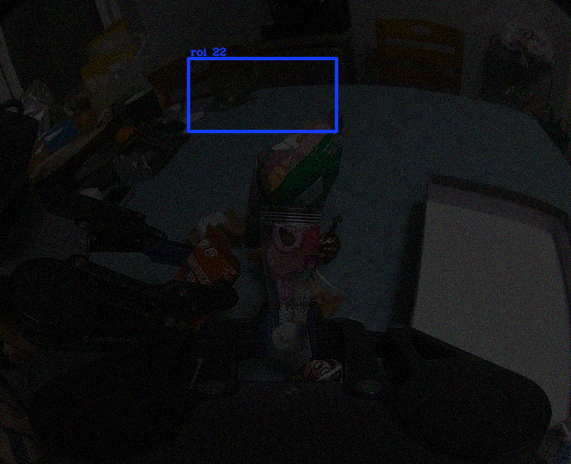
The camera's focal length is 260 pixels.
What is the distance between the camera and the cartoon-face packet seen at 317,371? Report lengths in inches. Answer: 6.7
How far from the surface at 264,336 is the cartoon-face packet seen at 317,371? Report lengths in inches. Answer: 3.8
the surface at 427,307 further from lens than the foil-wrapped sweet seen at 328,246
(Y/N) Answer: N
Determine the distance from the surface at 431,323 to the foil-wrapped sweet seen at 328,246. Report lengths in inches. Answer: 4.5
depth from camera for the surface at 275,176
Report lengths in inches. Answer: 7.5
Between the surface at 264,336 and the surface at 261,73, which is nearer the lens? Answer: surface at 264,336
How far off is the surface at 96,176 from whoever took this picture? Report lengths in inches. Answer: 16.1
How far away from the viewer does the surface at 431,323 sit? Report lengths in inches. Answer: 7.3
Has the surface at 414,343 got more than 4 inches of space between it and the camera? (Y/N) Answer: N
